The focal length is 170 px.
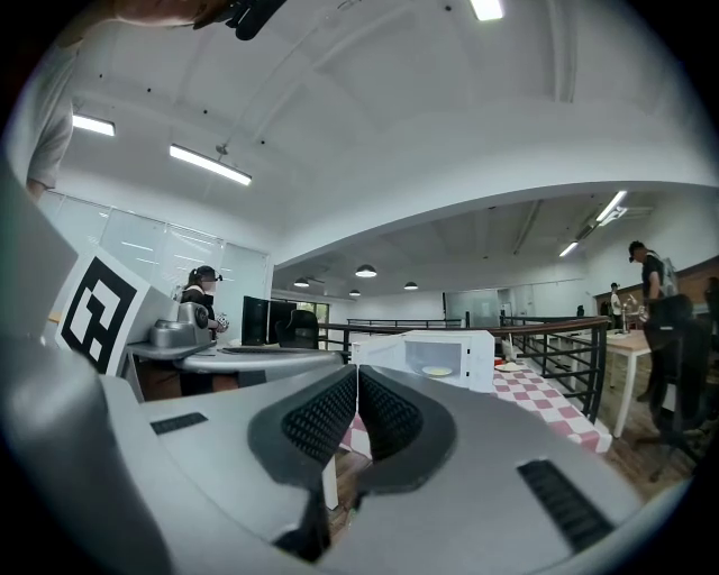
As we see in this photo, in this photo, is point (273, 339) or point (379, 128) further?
point (379, 128)

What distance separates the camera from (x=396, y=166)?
1.94 metres

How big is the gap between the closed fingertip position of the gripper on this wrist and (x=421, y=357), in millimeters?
973

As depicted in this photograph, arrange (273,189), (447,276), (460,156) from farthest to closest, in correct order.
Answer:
(447,276) > (273,189) > (460,156)

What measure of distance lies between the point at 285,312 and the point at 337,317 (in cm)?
590.4

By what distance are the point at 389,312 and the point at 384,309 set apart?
0.25 meters

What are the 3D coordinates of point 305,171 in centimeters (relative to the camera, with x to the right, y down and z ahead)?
(-107.2, -218.8, 279.1)

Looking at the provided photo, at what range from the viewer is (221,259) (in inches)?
103.46

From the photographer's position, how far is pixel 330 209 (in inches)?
102.74

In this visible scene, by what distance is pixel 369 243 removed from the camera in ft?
17.36

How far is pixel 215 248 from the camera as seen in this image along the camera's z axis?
2.53 meters

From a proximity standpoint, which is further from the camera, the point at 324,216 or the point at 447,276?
the point at 447,276

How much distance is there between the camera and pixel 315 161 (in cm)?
258.9

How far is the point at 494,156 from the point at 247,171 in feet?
12.77

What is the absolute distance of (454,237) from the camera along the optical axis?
15.067 ft

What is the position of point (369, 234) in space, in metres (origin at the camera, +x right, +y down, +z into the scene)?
(0.101, -0.663, 2.121)

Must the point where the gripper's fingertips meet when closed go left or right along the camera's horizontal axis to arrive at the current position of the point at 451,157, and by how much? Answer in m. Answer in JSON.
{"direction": "right", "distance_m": 1.008}

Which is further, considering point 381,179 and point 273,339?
point 381,179

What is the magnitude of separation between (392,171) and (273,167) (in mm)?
2272

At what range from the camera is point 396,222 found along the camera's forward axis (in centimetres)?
183.6

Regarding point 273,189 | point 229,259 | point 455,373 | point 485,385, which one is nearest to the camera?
point 485,385

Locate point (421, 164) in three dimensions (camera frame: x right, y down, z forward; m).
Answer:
(0.725, -1.451, 1.711)

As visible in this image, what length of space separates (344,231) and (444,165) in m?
1.50

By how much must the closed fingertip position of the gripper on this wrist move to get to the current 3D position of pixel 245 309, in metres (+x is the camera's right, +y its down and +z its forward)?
(-0.993, 0.152, 1.187)

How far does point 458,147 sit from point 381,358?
7.431 ft

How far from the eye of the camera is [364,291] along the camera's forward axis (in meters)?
7.49

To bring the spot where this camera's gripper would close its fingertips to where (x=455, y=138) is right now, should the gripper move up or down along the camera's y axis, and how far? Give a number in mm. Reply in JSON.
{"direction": "up", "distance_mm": 1787}
